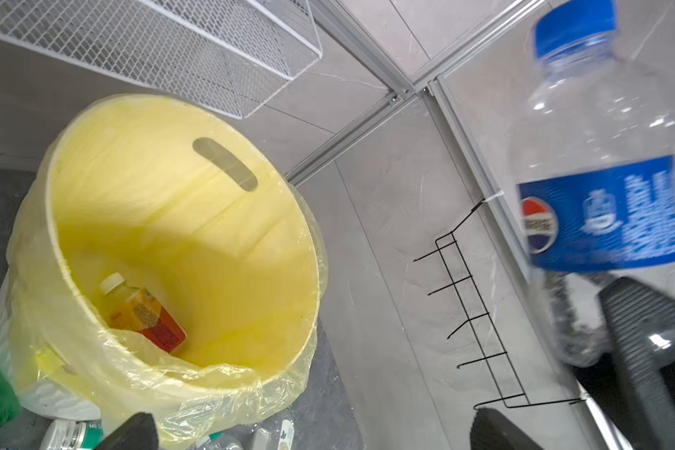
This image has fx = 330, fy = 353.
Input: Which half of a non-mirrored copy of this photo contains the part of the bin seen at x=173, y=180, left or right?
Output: left
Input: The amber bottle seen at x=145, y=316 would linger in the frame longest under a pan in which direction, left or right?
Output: left
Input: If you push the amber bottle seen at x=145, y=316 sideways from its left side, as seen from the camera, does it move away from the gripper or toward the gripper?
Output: toward the gripper
